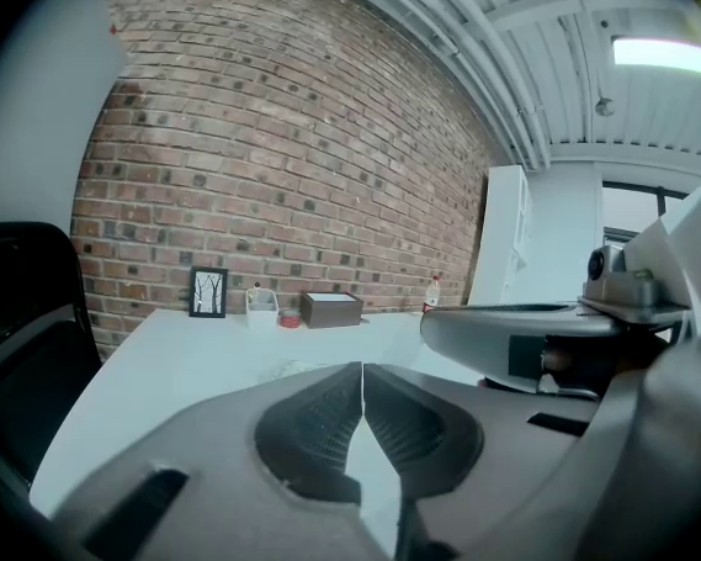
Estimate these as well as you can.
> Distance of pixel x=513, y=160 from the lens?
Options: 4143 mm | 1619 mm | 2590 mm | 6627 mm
1619 mm
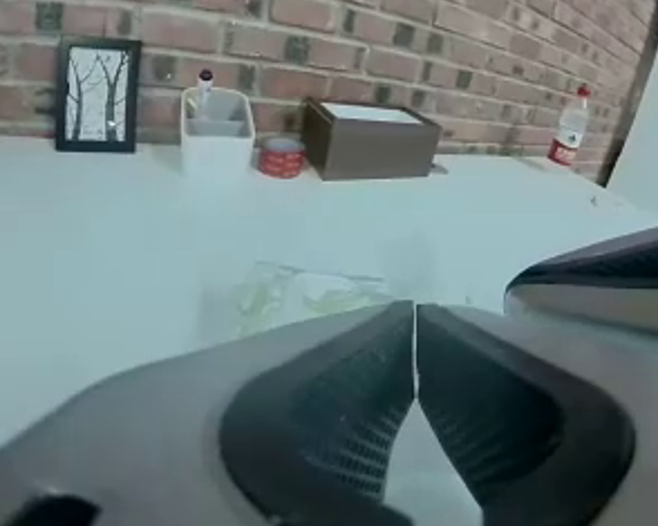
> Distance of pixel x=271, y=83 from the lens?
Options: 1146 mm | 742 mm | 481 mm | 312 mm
481 mm
